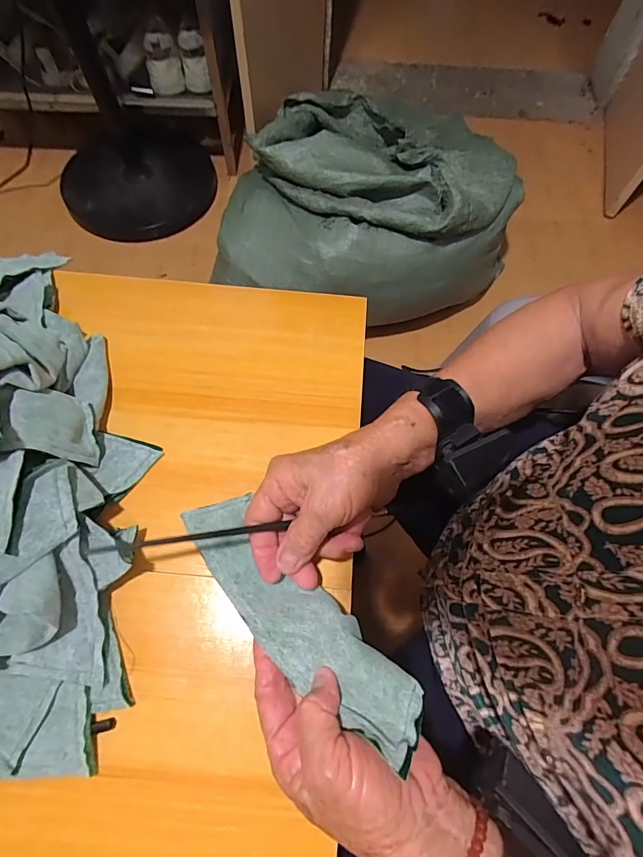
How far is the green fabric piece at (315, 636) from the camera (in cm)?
30.5
